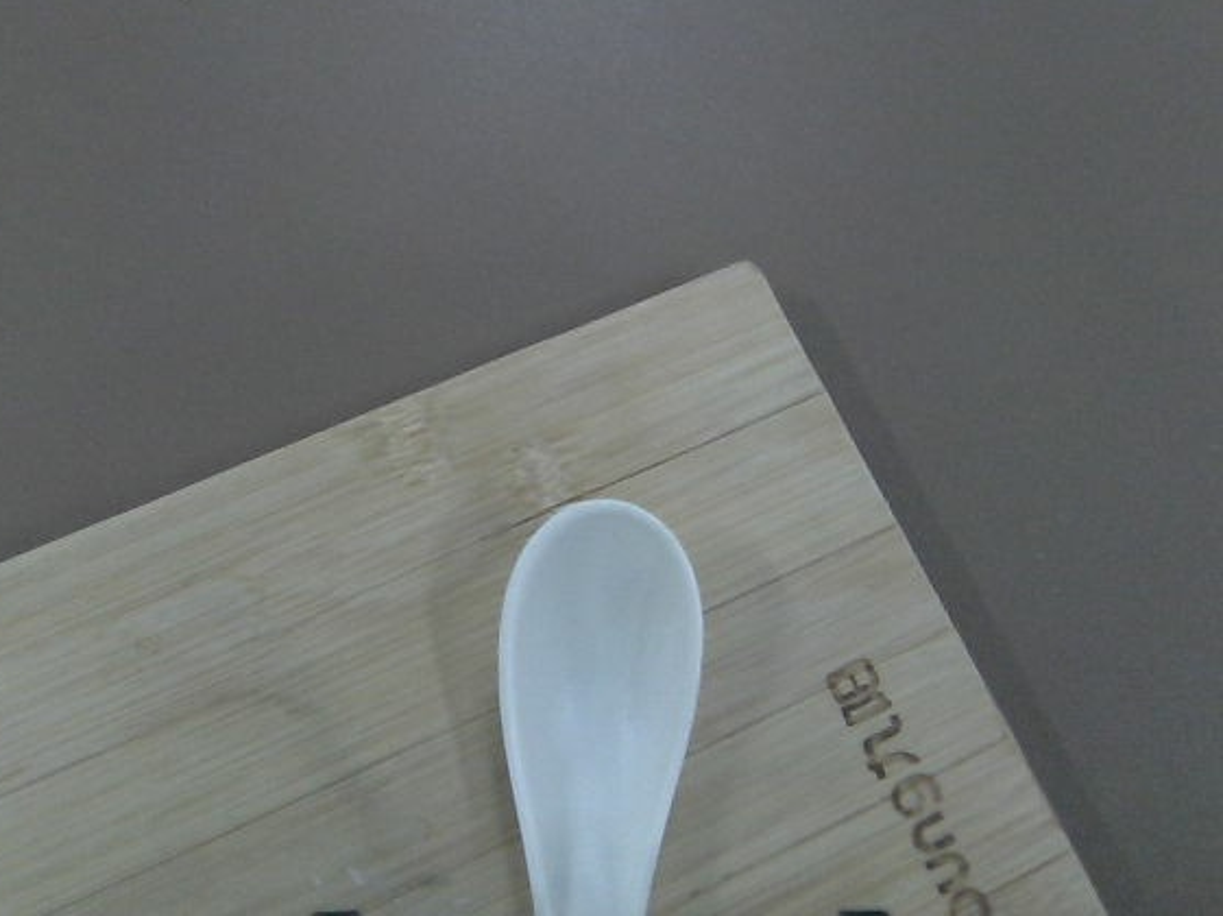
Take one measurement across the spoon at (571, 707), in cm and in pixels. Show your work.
Physical span ≈ 3.5 cm
Opposite edges: (502, 707), (694, 707)
Span in pixels = 694 − 502 = 192 px
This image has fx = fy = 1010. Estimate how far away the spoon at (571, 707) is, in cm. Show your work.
Depth = focal length × physical span ÷ span in pixels = 1010 × 3.5 ÷ 192 = 18.4 cm
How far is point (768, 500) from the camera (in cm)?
20.8
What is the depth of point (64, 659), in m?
0.192
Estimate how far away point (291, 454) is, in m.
0.205
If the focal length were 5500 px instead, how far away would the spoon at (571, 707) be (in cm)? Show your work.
Depth = focal length × physical span ÷ span in pixels = 5500 × 3.5 ÷ 192 = 100.3 cm
